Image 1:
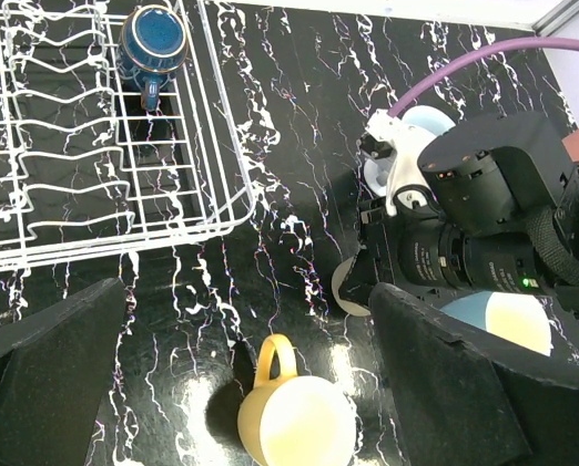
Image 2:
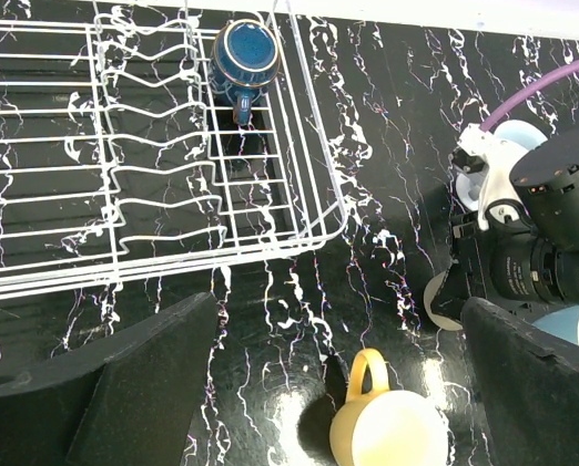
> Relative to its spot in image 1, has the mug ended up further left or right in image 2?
Right
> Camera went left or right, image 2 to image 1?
Right
